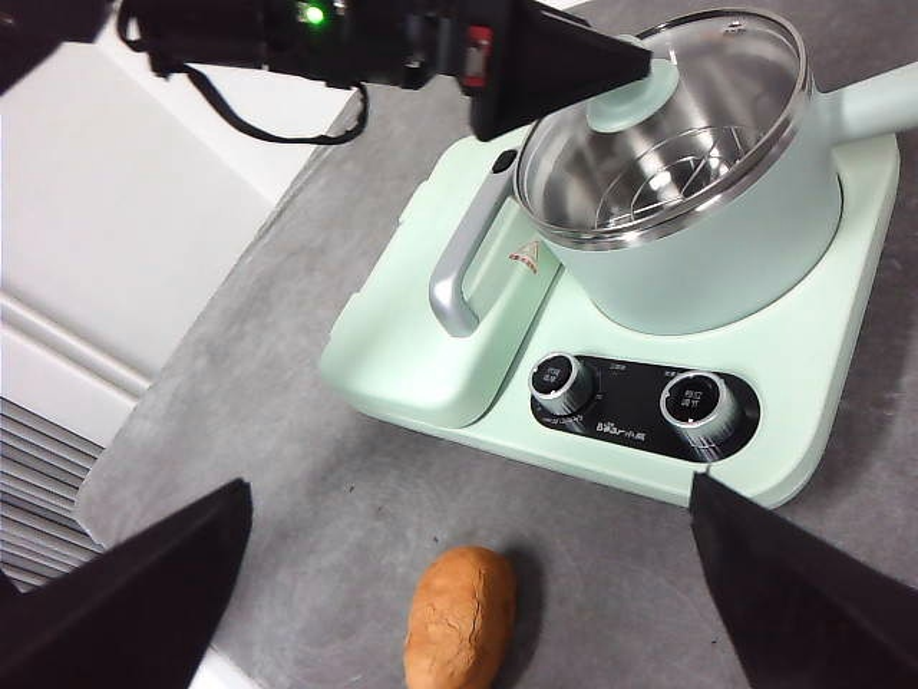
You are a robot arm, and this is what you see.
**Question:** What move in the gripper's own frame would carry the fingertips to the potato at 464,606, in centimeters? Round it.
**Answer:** About 0 centimeters left, 20 centimeters down and 18 centimeters forward.

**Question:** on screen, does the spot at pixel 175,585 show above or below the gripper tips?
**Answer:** The spot at pixel 175,585 appears below the gripper tips in the image.

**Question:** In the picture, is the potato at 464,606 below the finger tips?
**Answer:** Yes.

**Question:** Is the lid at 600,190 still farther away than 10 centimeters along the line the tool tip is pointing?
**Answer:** yes

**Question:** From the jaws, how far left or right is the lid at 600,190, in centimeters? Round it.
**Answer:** About 7 centimeters right.

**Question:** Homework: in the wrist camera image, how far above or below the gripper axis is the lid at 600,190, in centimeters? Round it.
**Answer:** Shift 2 centimeters up to line up.

